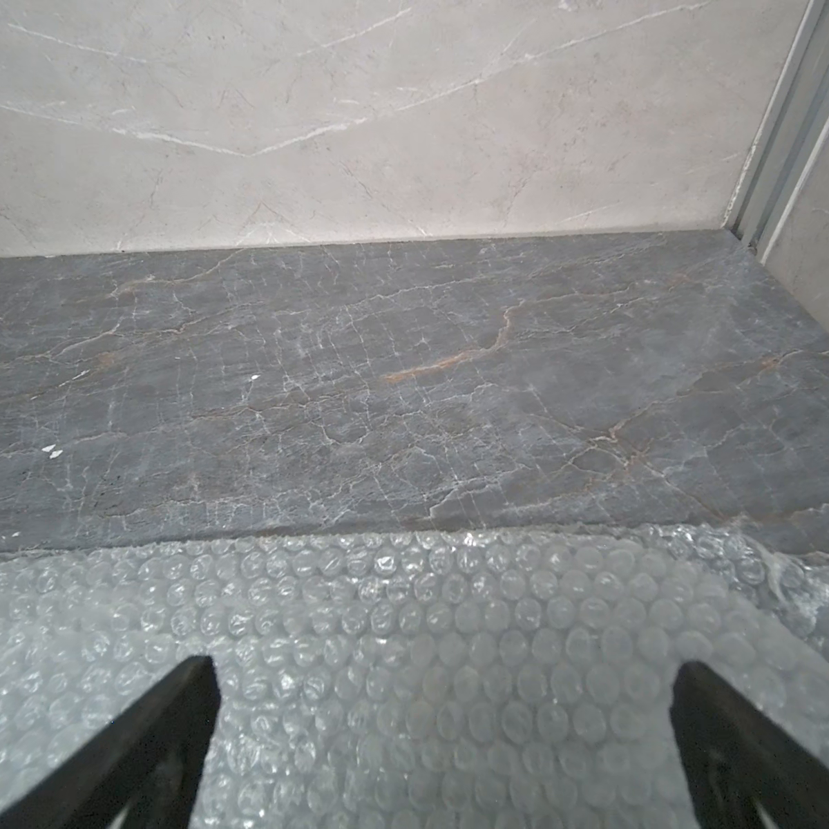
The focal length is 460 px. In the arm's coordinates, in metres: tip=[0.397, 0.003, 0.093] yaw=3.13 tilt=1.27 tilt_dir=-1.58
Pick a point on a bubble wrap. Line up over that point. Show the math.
Bubble wrap: at (444, 678)
Spot straight below the gripper: (459, 774)
Error right in the image ~ -0.005 m
Error up in the image ~ 0.027 m
Image right, in the arm's axes = (cos(yaw), sin(yaw)) = (cos(3.13), sin(3.13)) = (-1.000, 0.012)
Image up, in the arm's axes = (-sin(yaw), cos(yaw)) = (-0.012, -1.000)
Move = error right * image right + error up * image up = -0.005 * (-1.000, 0.012) + 0.027 * (-0.012, -1.000) = (0.005, -0.027) m
Goal = tip + move = (0.397, 0.003) + (0.005, -0.027) = (0.402, -0.024) m
Length of the move = sqrt(0.005**2 + (-0.027)**2) = 0.027 m
Already lined up (within 0.02 m)? 0.027 >= 0.02, so no
